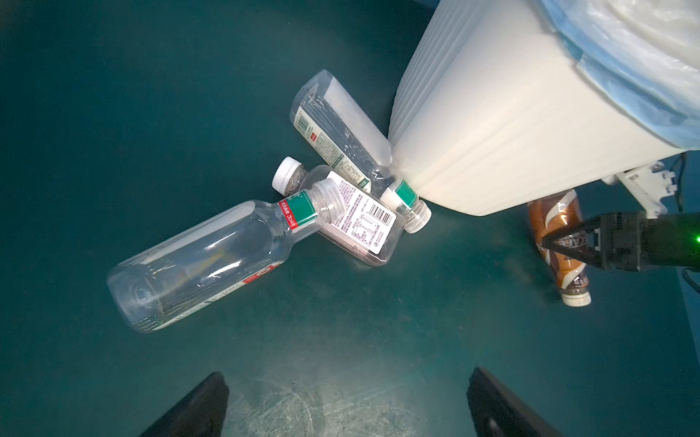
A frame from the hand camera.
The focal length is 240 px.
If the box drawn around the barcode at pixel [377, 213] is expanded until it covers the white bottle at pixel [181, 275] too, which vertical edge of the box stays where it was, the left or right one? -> right
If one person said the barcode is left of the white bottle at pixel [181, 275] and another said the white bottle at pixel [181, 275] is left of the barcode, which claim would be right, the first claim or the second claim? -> the second claim
